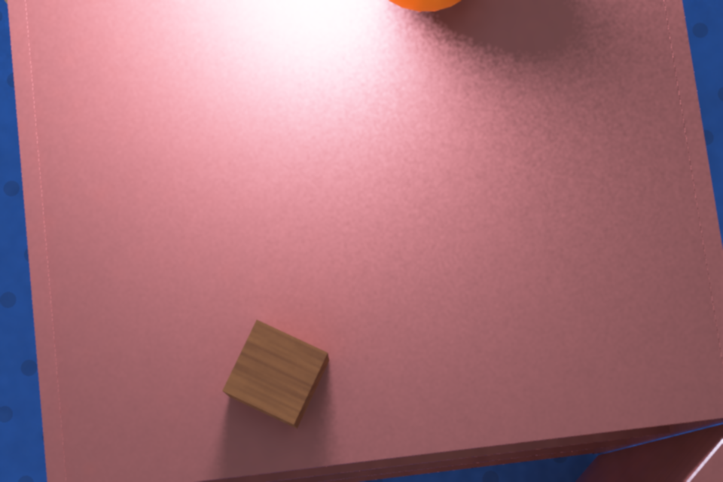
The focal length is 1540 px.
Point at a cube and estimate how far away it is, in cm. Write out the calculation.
Position in the image: (276, 373)
Opposite edges: (238, 356), (314, 391)
Apparent size = √((314 - 238)² + (391 - 356)²) = 84 px
Physical size ≈ 3.5 cm
Depth = focal length × physical size / apparent size = 1540 × 3.5 / 84 = 64.2 cm
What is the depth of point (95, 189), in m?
0.688
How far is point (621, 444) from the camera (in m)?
0.934
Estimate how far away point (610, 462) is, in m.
0.974
